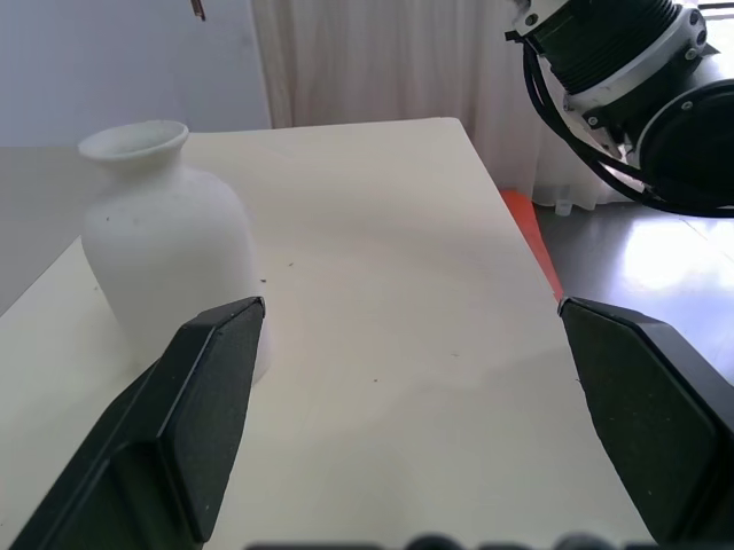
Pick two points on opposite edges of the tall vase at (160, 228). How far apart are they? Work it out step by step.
True span ≈ 7.4 cm
Endpoints: (90, 265), (233, 191)
Apparent span = √((233 − 90)² + (265 − 191)²) = 161 px
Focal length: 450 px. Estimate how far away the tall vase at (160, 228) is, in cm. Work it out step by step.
Depth = focal length × true span / apparent span = 450 × 7.4 / 161 = 20.7 cm
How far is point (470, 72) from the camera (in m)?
1.290
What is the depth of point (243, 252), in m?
0.236
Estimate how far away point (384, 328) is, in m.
0.298
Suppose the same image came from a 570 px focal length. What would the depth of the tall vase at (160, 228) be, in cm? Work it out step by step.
Depth = focal length × true span / apparent span = 570 × 7.4 / 161 = 26.2 cm
